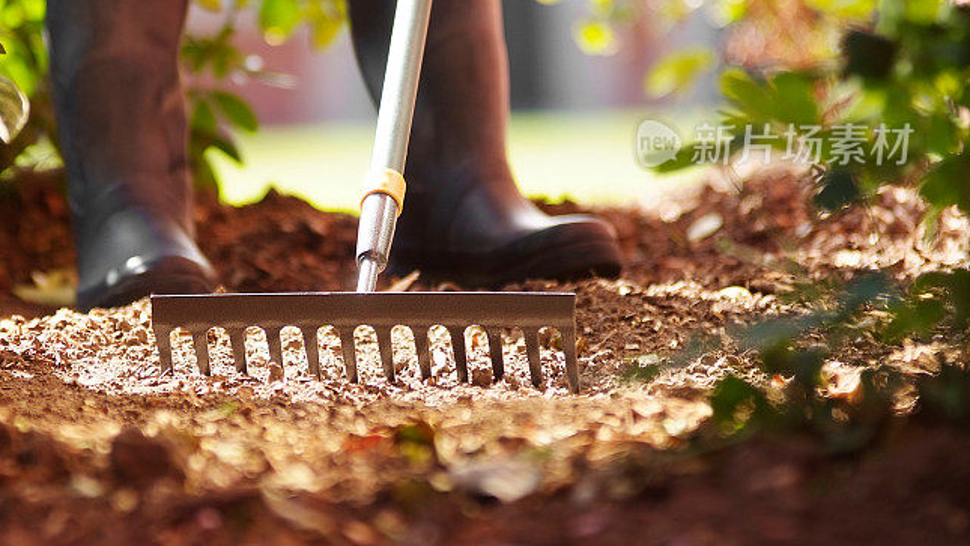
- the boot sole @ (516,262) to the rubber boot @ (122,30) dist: 0.38 metres
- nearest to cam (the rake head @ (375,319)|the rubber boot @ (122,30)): the rake head
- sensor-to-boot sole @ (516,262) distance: 1.70 metres
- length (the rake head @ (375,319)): 0.28 metres
